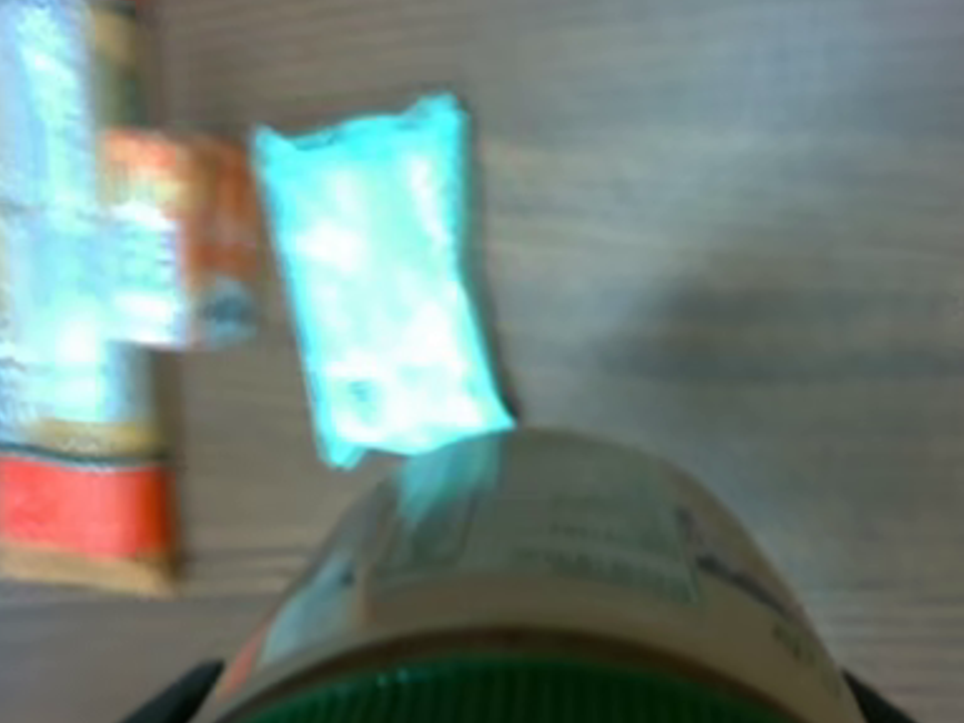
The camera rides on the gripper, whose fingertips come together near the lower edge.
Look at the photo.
**Question:** Please report the distance between the fingertips and the green-lidded jar.
A. 13.5 cm
B. 5.5 cm
C. 8.6 cm
D. 3.5 cm
**Answer:** D

